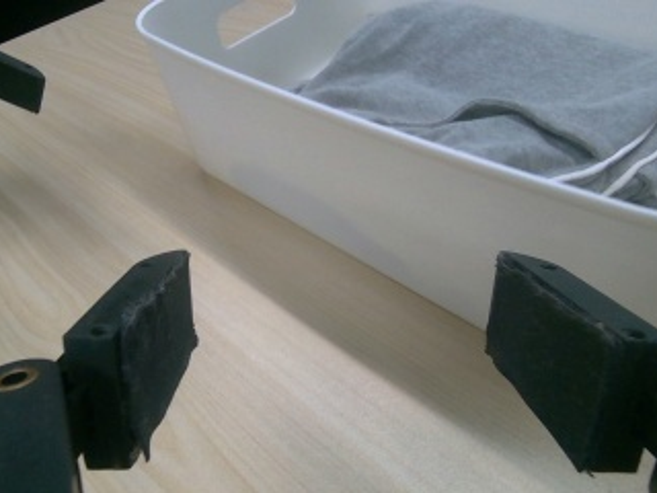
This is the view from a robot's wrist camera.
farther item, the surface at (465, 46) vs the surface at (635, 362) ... surface at (465, 46)
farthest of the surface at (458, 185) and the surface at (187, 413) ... surface at (187, 413)
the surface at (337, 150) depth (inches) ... 6.6
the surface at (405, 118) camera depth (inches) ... 9.9
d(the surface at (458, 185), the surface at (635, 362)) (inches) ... 3.2
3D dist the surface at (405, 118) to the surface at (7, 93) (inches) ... 8.8
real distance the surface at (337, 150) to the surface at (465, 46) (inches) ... 6.2
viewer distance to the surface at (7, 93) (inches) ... 9.3
